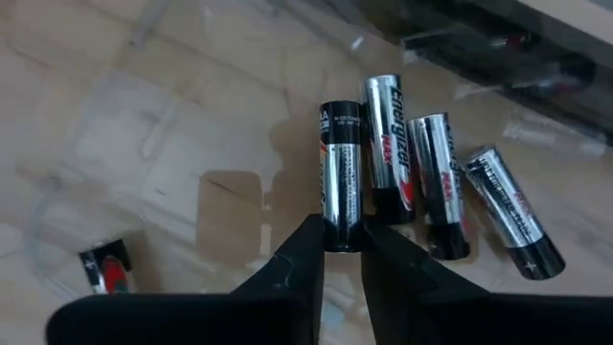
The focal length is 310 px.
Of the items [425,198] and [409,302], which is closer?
[409,302]

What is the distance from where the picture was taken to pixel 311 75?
0.391 feet

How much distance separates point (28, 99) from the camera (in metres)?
0.13

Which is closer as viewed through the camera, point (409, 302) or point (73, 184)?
point (409, 302)

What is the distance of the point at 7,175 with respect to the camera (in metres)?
0.13

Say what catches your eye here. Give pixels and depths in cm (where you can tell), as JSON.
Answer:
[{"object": "Energizer Max battery", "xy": [392, 149], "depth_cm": 9.8}, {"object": "clear tray floor", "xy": [144, 164]}, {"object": "silver-and-black battery", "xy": [341, 172], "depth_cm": 9.5}, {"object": "red-marked battery", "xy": [106, 266], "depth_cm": 11.6}]

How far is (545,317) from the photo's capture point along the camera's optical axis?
1.39 inches

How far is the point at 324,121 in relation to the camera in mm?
101

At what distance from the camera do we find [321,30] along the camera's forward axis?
0.385ft

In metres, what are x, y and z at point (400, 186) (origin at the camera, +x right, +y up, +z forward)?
(0.029, -0.004, 0.097)

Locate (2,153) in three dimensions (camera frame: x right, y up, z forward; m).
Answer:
(-0.128, 0.009, 0.129)

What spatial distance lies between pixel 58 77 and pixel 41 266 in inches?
3.18

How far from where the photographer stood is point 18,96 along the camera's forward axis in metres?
0.13

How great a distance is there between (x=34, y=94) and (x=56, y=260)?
0.229ft

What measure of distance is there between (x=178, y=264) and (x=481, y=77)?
0.14 m

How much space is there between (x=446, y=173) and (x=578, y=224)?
0.212ft

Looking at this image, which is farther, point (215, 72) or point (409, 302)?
point (215, 72)

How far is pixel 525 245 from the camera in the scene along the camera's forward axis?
4.07 inches
